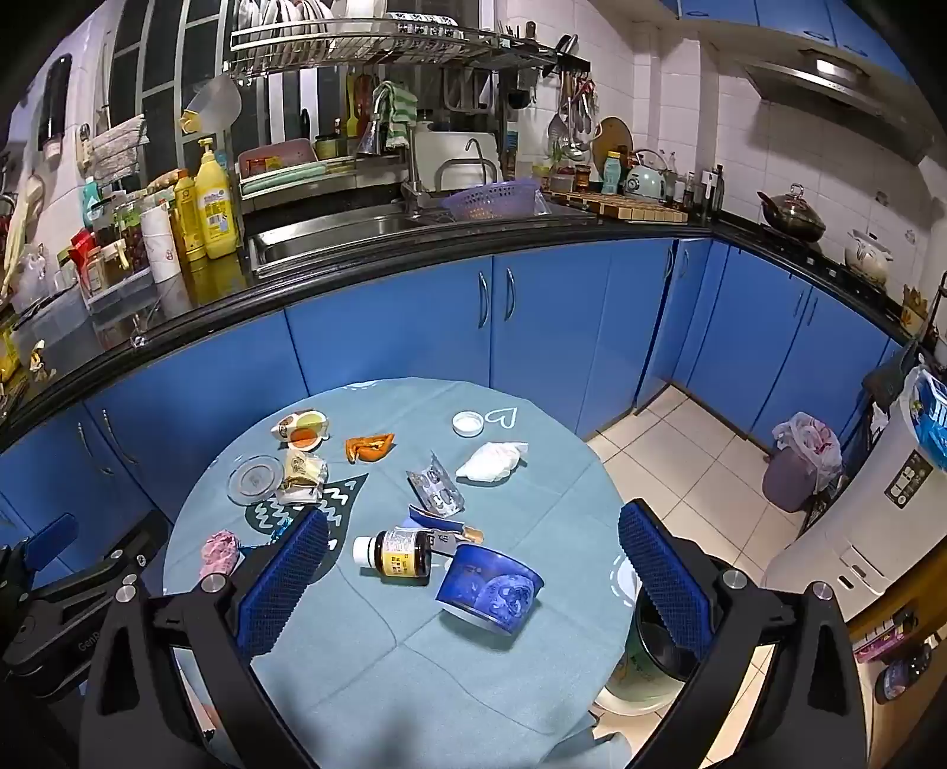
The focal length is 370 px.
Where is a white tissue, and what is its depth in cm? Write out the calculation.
Position in the image: (491, 463)
Opposite edges: (491, 442), (491, 481)
Size in the image = 481 − 442 = 39 px
Real size ≈ 4.5 cm
Distance = focal length × real size ÷ size in the image = 370 × 4.5 ÷ 39 = 42.7 cm
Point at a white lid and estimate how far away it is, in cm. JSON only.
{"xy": [363, 543], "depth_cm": 30.9}
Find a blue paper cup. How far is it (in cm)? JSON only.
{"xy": [491, 588], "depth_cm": 24.0}
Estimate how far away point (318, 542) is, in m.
0.10
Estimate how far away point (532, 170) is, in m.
1.05
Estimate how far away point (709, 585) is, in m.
0.07
